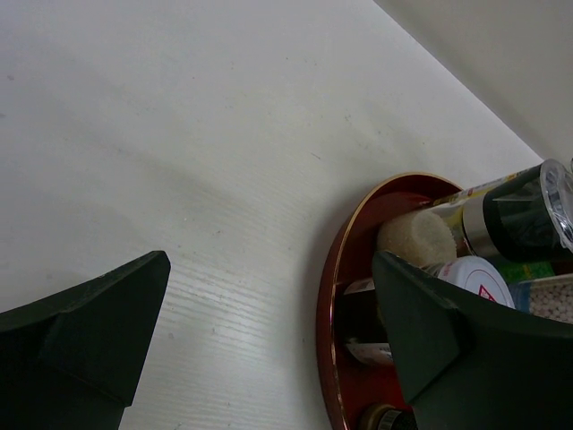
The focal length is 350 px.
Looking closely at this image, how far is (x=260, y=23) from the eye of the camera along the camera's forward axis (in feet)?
1.00

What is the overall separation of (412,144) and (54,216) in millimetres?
341

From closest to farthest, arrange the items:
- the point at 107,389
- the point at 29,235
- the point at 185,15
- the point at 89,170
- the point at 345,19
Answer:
the point at 107,389 → the point at 29,235 → the point at 89,170 → the point at 185,15 → the point at 345,19

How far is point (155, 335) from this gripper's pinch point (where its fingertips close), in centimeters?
8.7

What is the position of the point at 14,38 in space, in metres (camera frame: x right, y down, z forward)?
(-0.148, -0.102, 0.193)

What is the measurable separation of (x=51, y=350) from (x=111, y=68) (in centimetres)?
19.8

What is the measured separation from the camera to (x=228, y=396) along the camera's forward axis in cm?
19.9

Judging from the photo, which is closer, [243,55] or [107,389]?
[107,389]

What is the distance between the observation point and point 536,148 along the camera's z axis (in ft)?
2.05

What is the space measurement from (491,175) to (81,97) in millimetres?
483

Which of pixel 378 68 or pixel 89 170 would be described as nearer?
pixel 89 170

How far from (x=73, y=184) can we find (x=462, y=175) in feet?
1.35

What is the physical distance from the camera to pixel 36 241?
17.1 cm

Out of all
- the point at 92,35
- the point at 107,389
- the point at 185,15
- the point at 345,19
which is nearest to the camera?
the point at 107,389

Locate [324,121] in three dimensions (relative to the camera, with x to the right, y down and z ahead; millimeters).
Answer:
(40, -89, 314)

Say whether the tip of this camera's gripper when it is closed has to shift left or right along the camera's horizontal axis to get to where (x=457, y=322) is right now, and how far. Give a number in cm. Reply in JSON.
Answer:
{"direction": "right", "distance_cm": 4.5}

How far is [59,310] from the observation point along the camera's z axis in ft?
0.27

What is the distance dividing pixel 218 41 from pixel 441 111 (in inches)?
12.12

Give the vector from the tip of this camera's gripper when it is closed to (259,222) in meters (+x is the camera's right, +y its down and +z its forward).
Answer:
(-0.010, -0.015, 0.095)

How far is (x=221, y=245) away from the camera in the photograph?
0.737 feet

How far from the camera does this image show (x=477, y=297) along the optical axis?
0.09 meters

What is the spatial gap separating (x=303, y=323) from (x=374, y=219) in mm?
118

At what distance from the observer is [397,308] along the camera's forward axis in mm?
119

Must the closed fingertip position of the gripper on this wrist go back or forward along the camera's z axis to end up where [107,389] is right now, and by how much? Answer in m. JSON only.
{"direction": "back", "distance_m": 0.050}

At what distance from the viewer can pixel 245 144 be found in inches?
10.17

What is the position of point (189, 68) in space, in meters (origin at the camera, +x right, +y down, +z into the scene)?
(-0.065, -0.109, 0.251)

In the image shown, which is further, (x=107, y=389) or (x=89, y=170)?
(x=89, y=170)
